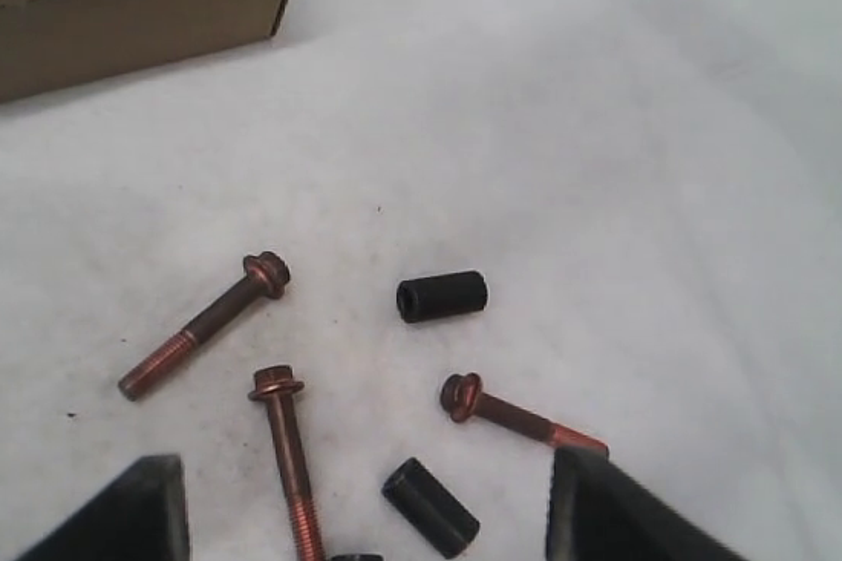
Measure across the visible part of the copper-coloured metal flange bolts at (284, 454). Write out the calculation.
Real span ≈ 6.5 cm
Edges: (274, 367), (297, 557)
Apparent span = √((297 − 274)² + (557 − 367)²) = 191 px
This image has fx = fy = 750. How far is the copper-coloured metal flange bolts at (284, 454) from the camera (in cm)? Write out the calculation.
Distance = focal length × real span / apparent span = 750 × 6.5 / 191 = 25.5 cm
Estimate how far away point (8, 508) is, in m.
0.237
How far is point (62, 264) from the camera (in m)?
0.272
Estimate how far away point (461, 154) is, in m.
0.354
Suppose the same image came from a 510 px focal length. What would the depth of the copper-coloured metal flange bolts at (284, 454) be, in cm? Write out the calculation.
Distance = focal length × real span / apparent span = 510 × 6.5 / 191 = 17.4 cm
